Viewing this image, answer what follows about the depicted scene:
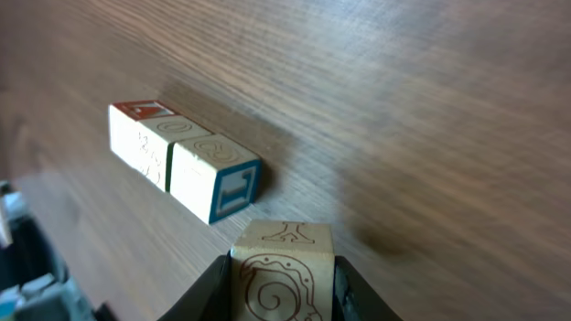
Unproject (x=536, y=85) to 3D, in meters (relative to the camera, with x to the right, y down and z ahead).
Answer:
(0.068, -0.020, 0.080)

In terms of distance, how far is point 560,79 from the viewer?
0.077m

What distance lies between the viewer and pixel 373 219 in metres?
0.118

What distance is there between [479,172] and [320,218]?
6.5 cm

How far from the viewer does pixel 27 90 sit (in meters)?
0.361

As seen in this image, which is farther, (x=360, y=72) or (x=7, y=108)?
(x=7, y=108)

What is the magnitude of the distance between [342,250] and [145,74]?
16.4cm

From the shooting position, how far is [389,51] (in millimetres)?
100

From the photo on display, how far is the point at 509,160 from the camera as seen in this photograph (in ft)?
0.287

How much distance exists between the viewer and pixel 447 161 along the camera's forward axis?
0.319ft

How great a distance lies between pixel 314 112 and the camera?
0.404 ft

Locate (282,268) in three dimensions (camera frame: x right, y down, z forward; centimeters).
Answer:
(-0.1, 3.0, 8.4)

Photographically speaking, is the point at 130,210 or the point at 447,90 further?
the point at 130,210

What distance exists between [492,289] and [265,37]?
127 millimetres

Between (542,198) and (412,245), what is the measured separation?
0.043 meters

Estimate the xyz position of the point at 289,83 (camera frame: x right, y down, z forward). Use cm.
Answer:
(0.2, -3.3, 12.7)

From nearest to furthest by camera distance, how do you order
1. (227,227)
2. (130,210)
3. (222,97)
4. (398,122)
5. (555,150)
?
(555,150)
(398,122)
(222,97)
(227,227)
(130,210)

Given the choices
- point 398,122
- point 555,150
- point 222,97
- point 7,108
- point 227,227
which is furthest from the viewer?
point 7,108

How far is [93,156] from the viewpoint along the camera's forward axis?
11.11 inches

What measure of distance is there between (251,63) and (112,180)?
204mm

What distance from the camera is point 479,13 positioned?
83 mm

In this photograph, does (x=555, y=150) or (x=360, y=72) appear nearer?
(x=555, y=150)

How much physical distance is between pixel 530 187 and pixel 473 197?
0.015m
